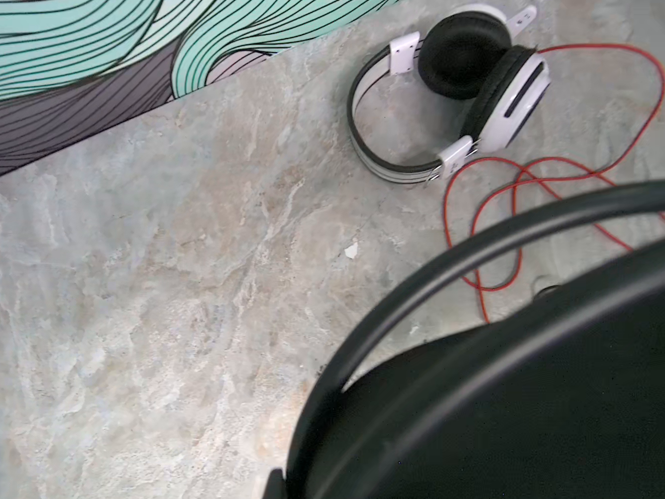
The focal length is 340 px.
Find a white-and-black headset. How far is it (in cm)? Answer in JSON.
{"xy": [473, 64], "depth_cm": 39.3}
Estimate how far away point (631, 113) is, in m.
0.419
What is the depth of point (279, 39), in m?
0.500
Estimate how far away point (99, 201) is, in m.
0.462
